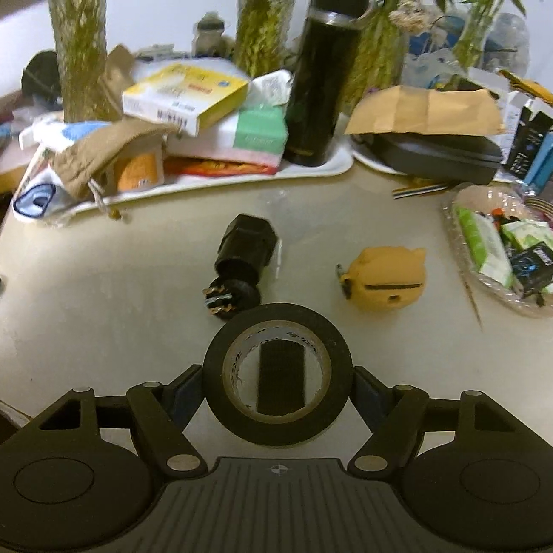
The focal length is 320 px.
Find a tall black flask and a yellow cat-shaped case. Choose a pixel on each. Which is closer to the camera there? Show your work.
Tall black flask: pixel (320, 81), depth ≈ 29.1 cm
Yellow cat-shaped case: pixel (386, 278), depth ≈ 23.7 cm
Depths: 23.7 < 29.1
Answer: yellow cat-shaped case
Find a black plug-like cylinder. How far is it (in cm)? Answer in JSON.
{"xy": [242, 263], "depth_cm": 24.0}
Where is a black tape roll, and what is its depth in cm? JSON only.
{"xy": [214, 374], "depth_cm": 13.1}
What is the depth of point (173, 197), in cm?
32.1
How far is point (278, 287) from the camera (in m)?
0.273
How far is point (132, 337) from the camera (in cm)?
22.7
